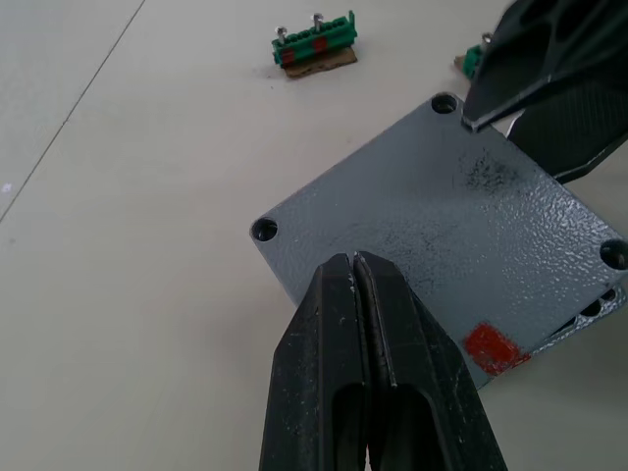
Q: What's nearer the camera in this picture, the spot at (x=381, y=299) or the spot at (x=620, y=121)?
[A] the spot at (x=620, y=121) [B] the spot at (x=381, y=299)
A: B
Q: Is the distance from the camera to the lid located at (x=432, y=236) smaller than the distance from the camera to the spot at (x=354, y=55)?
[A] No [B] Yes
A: B
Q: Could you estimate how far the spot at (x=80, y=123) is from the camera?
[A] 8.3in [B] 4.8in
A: A
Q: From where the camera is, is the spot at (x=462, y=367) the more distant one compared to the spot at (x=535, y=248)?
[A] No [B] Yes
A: A
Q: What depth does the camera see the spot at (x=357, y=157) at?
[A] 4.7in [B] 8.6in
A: A
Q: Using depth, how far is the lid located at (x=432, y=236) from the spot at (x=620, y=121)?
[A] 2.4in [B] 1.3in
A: A
